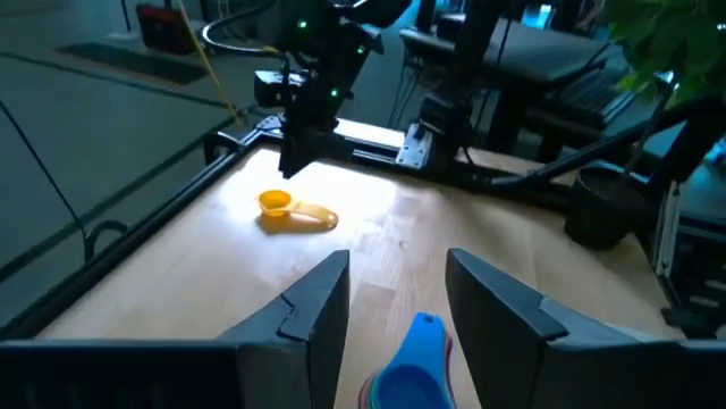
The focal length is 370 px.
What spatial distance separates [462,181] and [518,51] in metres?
0.542

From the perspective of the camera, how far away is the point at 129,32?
163.46 inches

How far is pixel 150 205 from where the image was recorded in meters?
1.935

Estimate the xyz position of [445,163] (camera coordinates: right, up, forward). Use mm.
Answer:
(149, 85, 694)

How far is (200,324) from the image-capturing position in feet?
1.361

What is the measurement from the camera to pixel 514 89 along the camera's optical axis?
0.892m

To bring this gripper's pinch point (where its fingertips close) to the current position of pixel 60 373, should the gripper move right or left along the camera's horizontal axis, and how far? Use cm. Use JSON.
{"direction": "left", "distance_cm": 4.0}

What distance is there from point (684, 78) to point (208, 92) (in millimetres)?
3346

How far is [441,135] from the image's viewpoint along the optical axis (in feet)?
2.203

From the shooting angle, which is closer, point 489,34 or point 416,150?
point 489,34

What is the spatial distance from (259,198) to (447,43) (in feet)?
2.453

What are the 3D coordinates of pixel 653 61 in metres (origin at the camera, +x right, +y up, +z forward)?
(0.320, 0.162, 0.404)

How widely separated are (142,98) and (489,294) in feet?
11.504

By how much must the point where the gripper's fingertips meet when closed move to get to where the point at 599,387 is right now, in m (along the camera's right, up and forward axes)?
(0.019, -0.004, -0.064)

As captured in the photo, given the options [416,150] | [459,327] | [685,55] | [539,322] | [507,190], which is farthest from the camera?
[416,150]

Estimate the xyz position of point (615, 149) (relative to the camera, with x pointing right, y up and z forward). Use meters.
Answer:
(0.400, 0.094, 0.584)

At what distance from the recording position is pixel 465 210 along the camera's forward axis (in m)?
0.643

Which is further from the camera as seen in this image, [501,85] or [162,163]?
[162,163]

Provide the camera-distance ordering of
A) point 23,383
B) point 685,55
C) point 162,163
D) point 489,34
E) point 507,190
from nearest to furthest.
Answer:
point 23,383 → point 685,55 → point 489,34 → point 507,190 → point 162,163

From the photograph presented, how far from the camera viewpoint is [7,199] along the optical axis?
1848mm

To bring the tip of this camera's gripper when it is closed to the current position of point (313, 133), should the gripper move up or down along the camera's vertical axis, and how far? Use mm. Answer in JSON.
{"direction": "up", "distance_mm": 107}

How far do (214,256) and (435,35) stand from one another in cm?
90.2

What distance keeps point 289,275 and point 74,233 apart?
177.4 cm

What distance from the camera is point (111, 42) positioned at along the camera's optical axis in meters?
3.942

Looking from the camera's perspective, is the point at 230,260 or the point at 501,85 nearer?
the point at 230,260

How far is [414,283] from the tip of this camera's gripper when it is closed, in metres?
0.400

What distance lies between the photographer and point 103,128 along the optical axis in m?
2.496
